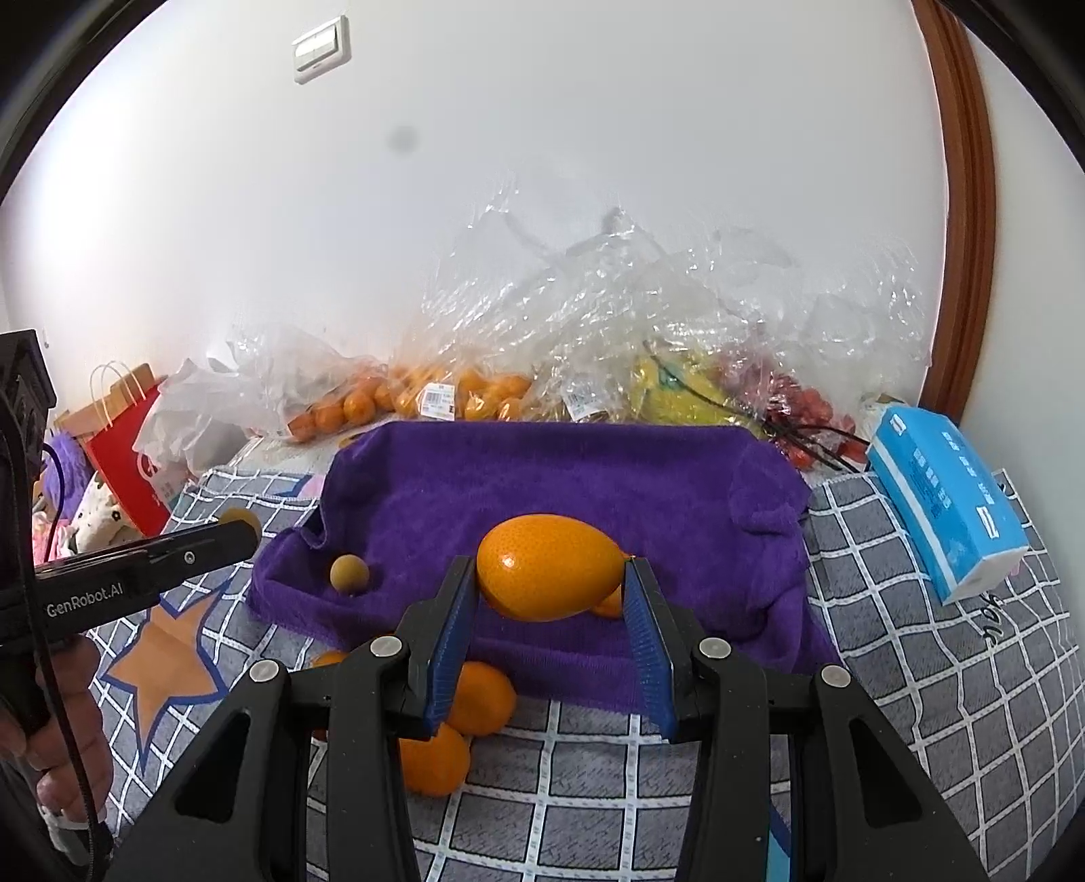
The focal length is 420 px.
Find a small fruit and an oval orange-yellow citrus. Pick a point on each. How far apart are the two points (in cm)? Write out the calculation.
Small fruit: at (483, 702), depth: about 17.2 cm
Oval orange-yellow citrus: at (544, 568), depth: about 10.6 cm
Gap across the image: about 9.0 cm
Depth gap = 17.2 - 10.6 = 6.6 cm
Straight-line distance = sqrt(gap across the image^2 + depth gap^2) = sqrt(9.0^2 + 6.6^2) = 11.2 cm
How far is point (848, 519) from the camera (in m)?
0.255
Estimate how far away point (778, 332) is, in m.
0.306
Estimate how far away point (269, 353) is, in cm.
33.8
